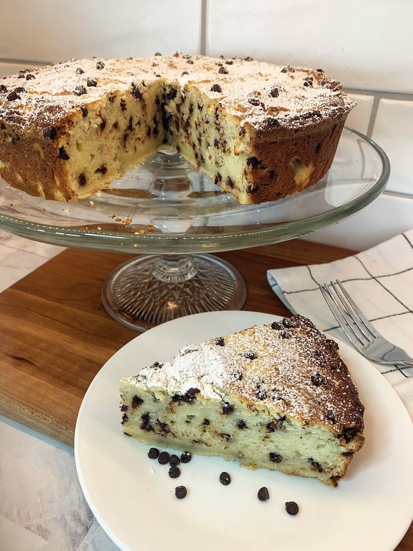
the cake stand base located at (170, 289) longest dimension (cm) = 10.2
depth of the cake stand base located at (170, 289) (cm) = 47.6
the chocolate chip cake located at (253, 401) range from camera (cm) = 33.9
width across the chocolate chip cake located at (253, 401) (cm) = 7.5
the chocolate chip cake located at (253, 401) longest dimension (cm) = 12.8
